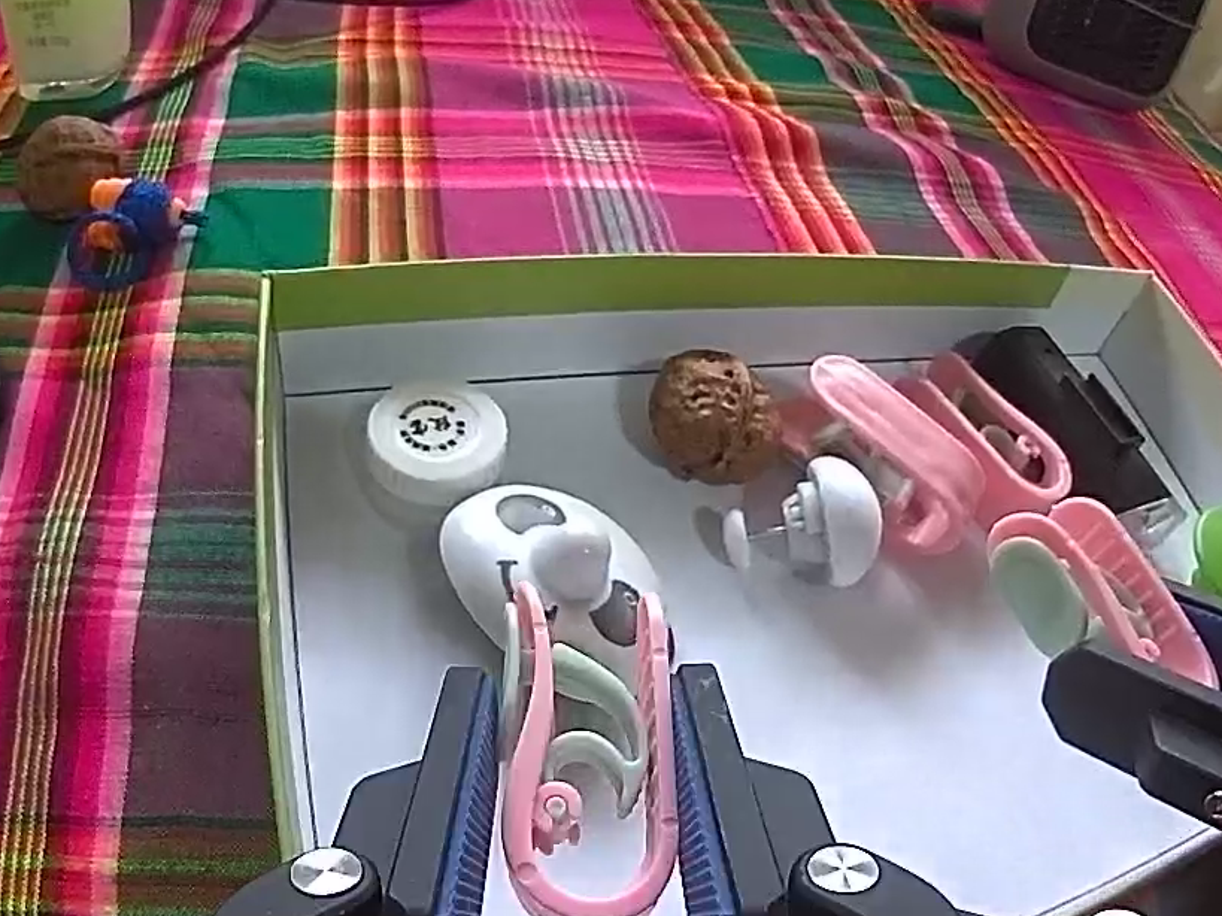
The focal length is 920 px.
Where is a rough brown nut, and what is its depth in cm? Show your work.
Position in the image: (713, 412)
Edges: (713, 351), (713, 482)
Apparent size = 482 - 351 = 131 px
Real size ≈ 2.7 cm
Distance = focal length × real size / apparent size = 920 × 2.7 / 131 = 19.0 cm
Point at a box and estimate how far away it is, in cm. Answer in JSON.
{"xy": [895, 688], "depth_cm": 17.1}
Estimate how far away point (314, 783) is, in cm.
14.1
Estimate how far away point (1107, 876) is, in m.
0.149
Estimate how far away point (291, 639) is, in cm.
15.4
